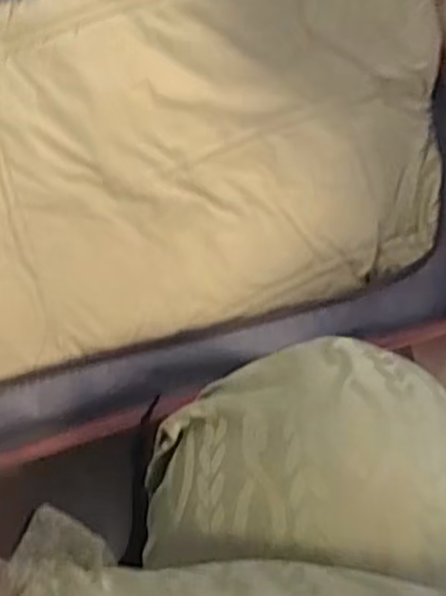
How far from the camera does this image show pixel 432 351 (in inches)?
29.29

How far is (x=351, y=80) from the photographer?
626 millimetres

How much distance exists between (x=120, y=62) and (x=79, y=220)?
156 mm

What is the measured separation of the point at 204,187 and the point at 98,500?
427mm

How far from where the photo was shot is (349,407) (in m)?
0.371

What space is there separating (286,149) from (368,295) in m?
0.166

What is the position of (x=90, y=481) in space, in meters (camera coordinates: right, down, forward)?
(-0.164, 0.213, 0.846)

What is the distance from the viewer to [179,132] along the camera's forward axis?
60.0 cm

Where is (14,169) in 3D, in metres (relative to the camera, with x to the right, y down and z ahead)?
(-0.194, -0.118, 0.583)

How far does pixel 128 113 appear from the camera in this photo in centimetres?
58.1

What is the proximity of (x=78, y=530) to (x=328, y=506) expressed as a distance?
219mm

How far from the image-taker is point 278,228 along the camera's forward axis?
26.64 inches

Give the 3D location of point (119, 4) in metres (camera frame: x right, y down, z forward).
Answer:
(-0.091, -0.262, 0.543)

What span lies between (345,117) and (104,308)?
0.302 metres

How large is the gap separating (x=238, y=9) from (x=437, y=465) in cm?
40.4

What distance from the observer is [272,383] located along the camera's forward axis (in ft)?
1.314

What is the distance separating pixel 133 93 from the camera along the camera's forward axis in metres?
0.574

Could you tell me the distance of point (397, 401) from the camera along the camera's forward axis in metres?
0.380
